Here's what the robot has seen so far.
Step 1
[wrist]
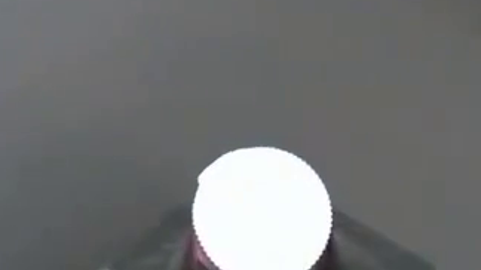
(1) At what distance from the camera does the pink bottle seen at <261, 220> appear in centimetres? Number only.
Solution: 9.4
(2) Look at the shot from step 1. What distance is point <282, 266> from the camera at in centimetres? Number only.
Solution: 9.1
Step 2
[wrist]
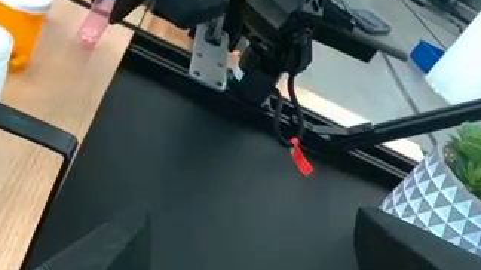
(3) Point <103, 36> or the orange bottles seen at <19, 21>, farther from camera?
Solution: point <103, 36>
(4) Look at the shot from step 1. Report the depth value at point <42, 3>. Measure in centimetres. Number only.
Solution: 16.3
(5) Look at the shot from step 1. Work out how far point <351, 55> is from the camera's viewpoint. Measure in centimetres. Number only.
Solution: 17.6
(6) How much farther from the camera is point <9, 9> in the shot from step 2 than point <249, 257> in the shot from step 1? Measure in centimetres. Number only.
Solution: 25.4
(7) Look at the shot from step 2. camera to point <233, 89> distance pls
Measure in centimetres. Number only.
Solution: 61.5
